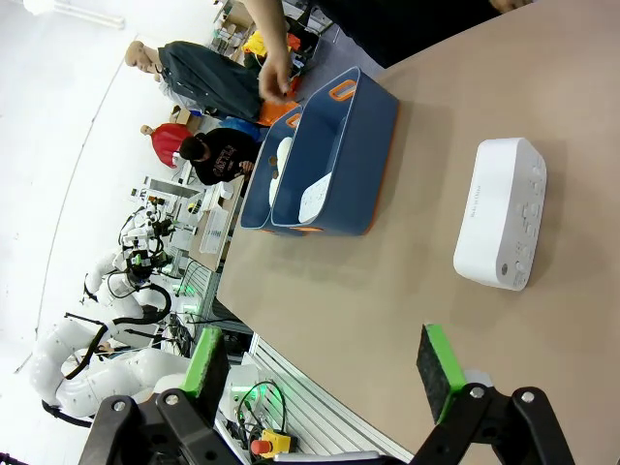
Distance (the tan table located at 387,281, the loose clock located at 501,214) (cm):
22.8
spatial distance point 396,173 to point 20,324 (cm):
502.3
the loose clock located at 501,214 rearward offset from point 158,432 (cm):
18.0
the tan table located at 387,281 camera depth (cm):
47.3
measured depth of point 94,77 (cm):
376.2
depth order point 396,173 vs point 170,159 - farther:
point 170,159
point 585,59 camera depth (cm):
26.3
